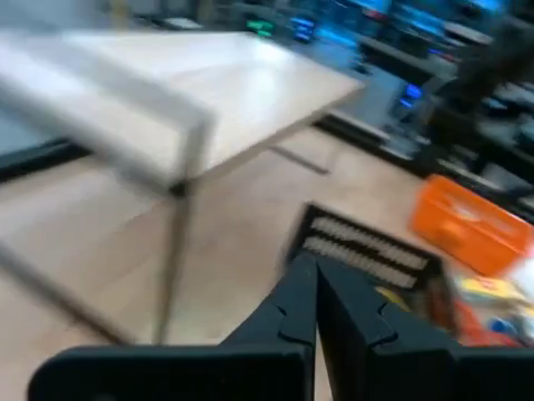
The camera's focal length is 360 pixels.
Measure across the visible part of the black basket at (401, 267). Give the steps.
Physical span ≈ 15.5 cm
Edges: (297, 229), (451, 297)
Span in the image = √((451 - 297)² + (297 - 229)²) = 168 px
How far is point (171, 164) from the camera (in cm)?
17.6
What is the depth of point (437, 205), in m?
0.466
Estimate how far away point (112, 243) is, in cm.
32.1
